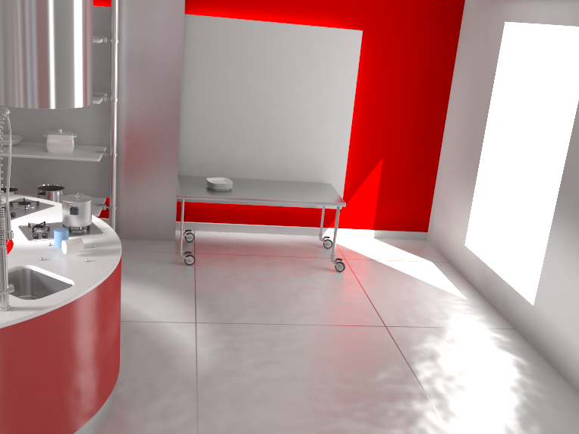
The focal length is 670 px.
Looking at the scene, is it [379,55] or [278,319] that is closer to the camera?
[278,319]

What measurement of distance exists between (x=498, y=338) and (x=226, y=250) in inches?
108

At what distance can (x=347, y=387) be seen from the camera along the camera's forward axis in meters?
4.42

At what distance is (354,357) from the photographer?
4.81m

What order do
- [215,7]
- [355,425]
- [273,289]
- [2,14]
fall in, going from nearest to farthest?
1. [2,14]
2. [355,425]
3. [273,289]
4. [215,7]

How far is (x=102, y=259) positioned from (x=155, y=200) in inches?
113

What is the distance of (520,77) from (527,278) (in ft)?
5.99

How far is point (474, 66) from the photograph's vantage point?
21.5ft

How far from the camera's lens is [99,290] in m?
3.56

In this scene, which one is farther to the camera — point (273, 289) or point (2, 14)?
point (273, 289)

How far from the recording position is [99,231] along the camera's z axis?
14.0 feet

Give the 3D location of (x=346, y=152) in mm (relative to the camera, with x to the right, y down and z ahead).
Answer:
(579, -660, 6858)

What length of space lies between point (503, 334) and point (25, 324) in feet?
12.4

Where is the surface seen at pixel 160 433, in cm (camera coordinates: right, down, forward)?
(-73, 122, 377)

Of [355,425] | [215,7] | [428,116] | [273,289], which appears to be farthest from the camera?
[428,116]

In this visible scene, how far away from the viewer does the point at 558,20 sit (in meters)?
5.11

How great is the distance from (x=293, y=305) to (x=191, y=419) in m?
1.83

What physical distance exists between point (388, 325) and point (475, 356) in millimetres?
720

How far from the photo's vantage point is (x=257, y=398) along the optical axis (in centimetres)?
420

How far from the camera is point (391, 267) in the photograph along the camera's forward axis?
6.65 metres

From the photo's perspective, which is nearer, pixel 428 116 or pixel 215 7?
pixel 215 7

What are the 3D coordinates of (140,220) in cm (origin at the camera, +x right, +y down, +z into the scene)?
(-148, 3, 670)

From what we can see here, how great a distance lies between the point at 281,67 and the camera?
651cm
